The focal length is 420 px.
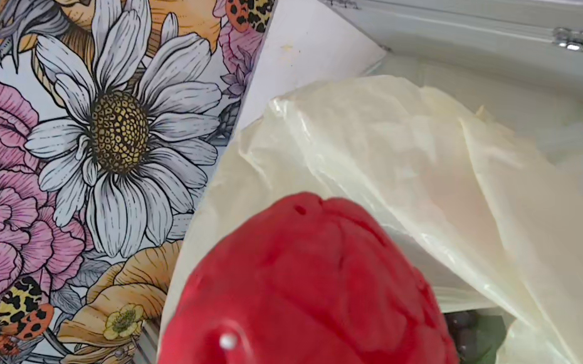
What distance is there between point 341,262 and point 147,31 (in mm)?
542

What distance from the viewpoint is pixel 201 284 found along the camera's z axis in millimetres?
78

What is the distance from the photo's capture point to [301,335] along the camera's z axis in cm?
6.8

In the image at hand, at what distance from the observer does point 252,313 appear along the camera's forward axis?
67 millimetres

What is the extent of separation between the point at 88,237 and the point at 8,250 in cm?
9.1

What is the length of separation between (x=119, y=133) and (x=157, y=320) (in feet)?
1.027

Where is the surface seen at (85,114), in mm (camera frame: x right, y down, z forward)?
(-255, -77, 533)

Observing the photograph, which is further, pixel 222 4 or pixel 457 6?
pixel 222 4

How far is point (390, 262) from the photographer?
0.277ft

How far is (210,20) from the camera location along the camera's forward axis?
59.7cm

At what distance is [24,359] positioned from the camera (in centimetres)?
58.8

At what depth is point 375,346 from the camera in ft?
0.232

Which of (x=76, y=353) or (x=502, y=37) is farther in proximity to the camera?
(x=76, y=353)

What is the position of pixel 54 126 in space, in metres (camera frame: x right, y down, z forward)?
(-0.284, -0.061, 0.515)

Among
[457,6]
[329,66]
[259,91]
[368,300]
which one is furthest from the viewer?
[259,91]

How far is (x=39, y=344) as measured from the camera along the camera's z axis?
59.4cm

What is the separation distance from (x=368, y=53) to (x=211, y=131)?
0.291 m

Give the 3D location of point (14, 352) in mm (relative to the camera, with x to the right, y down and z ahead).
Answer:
(-374, 217, 577)

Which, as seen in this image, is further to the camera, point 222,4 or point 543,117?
point 222,4

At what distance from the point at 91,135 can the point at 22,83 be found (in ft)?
0.304

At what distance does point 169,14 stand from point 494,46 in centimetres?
42.0

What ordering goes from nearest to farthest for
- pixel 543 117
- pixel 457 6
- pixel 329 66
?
pixel 457 6, pixel 543 117, pixel 329 66

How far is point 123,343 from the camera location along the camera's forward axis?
2.244 ft
